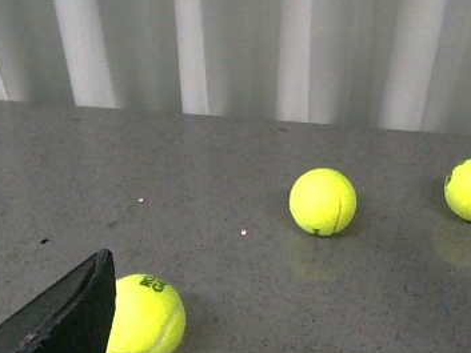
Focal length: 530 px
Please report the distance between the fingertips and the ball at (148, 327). Roughly 0.299 meters.
